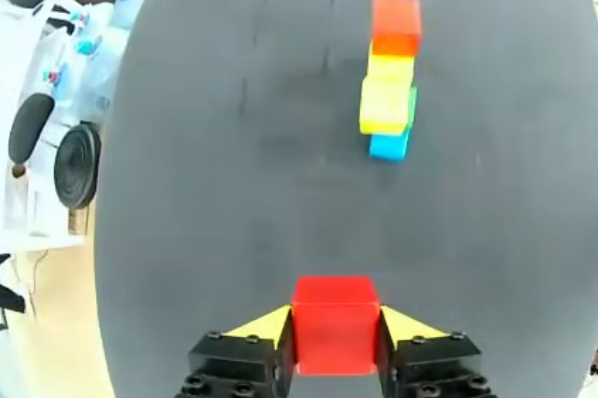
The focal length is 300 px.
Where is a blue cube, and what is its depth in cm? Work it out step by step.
Pixel: (391, 148)
Edges: (370, 141), (406, 145)
Apparent span = √((406 - 370)² + (145 - 141)²) = 36 px
Real span ≈ 3.1 cm
Depth = focal length · real span / apparent span = 300 · 3.1 / 36 = 25.8 cm
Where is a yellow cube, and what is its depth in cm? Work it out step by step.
Pixel: (384, 109)
Edges: (360, 104), (408, 108)
Apparent span = √((408 - 360)² + (108 - 104)²) = 48 px
Real span ≈ 3.2 cm
Depth = focal length · real span / apparent span = 300 · 3.2 / 48 = 20.0 cm
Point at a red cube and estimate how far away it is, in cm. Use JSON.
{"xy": [335, 308], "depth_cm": 9.8}
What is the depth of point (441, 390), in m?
0.063
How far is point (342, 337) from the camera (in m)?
0.098
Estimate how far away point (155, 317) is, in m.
0.293
